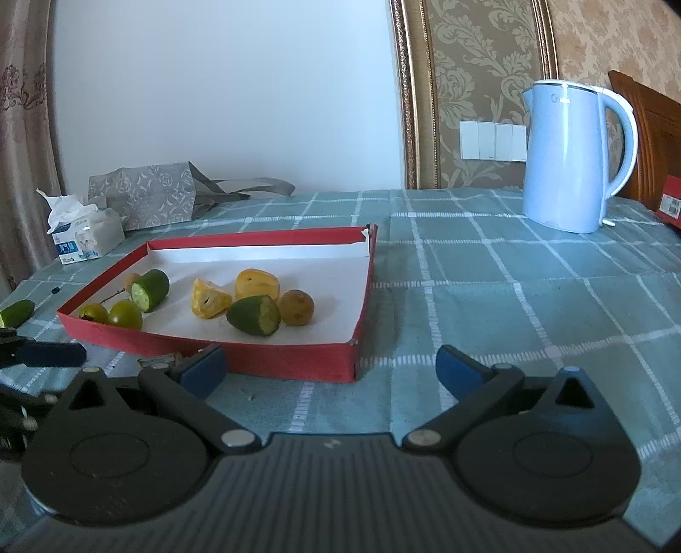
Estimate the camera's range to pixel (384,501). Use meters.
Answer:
0.040 m
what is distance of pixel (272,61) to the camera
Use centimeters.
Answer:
68.6 cm
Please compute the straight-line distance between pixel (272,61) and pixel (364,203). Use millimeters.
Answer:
485 mm
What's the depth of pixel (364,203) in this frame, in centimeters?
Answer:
56.5 cm
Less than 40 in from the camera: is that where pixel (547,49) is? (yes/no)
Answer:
yes
